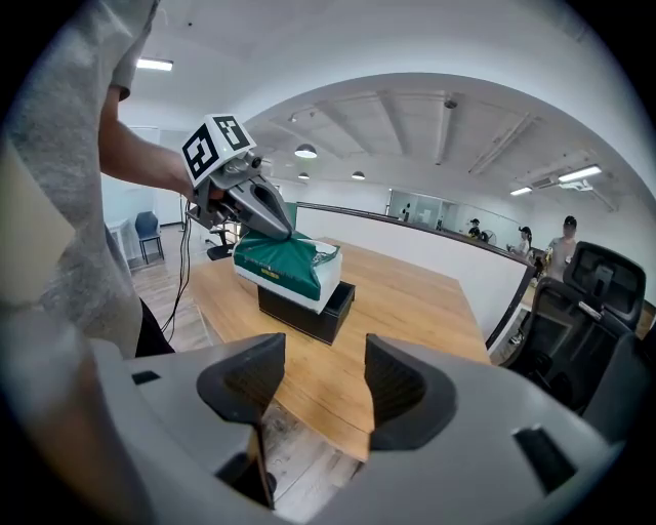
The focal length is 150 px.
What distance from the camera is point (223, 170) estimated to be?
15.8 centimetres

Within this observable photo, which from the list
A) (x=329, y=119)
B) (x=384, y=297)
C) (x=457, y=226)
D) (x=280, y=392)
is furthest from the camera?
(x=457, y=226)

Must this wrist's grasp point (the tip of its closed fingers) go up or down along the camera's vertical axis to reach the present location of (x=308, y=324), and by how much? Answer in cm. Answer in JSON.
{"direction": "down", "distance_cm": 8.7}

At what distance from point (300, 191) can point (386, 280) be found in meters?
6.534

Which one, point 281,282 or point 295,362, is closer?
point 281,282

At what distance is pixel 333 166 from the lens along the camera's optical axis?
19.612 ft

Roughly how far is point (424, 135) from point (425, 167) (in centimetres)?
141.7

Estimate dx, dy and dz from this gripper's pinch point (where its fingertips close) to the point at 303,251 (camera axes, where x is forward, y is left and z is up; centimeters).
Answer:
(10.2, 2.8, 6.4)

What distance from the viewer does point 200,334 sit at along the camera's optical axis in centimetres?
98.6

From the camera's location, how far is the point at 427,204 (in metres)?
5.183

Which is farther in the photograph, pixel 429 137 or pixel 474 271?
pixel 429 137

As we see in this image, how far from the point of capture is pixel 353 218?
1160 millimetres

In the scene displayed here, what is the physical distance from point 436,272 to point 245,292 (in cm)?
105.1

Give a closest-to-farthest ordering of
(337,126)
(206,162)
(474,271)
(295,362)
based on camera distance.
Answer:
(206,162) < (295,362) < (474,271) < (337,126)

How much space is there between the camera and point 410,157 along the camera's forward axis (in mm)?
4751

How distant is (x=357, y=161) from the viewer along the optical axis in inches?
220.75

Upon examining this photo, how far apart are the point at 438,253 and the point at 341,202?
580.9 cm

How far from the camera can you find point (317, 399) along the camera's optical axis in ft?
0.665

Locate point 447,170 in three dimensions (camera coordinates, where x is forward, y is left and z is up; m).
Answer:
(4.272, -4.178, 3.153)

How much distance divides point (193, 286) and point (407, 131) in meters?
5.599

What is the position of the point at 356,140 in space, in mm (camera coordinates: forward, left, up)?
(4305, -868, 3868)

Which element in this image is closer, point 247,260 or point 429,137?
point 247,260

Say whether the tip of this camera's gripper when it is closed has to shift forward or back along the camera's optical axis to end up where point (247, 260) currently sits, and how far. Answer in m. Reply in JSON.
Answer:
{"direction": "forward", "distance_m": 0.098}

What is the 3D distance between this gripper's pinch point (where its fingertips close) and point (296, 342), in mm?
246

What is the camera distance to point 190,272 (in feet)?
1.527

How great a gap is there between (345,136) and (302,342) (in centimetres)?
578.2

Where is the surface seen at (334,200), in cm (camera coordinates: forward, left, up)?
(622.2, -21.4, 246.3)
